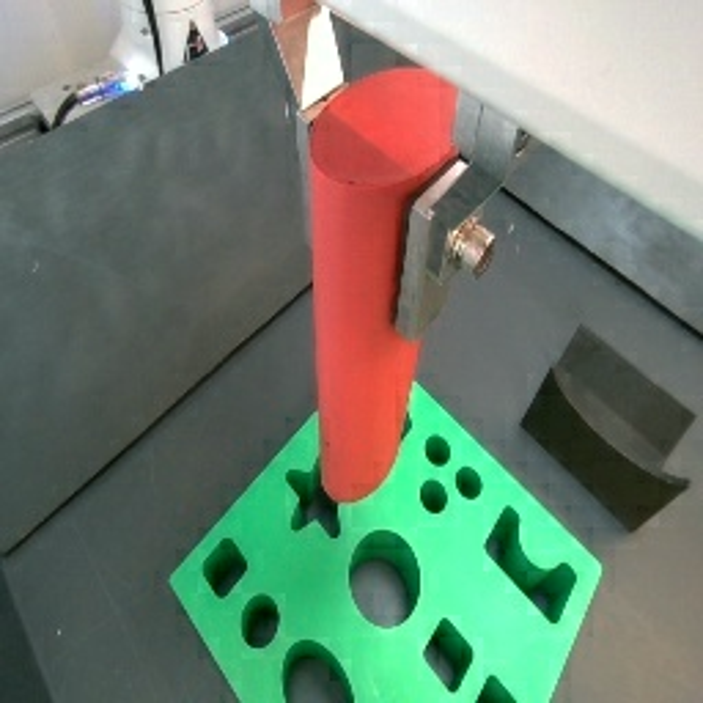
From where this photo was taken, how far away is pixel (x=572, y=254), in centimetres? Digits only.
55.2
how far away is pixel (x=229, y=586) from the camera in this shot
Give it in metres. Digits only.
0.342
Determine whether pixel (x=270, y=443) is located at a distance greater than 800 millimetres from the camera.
no
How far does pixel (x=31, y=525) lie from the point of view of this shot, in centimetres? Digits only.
35.9
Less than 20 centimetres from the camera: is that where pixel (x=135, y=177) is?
no
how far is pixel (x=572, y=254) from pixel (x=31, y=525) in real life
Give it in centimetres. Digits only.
62.6
